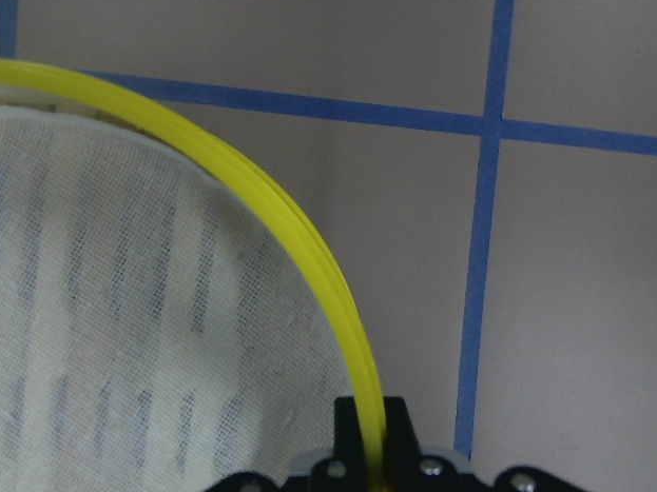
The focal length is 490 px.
The z-distance from the camera to point 533,400 is 10 inches.
The scene depth at point 480,335 is 10 inches.
When point 193,69 and point 8,280 are compared by distance to the camera, the closer is point 8,280.
The picture puts point 243,279 at a depth of 7 inches.
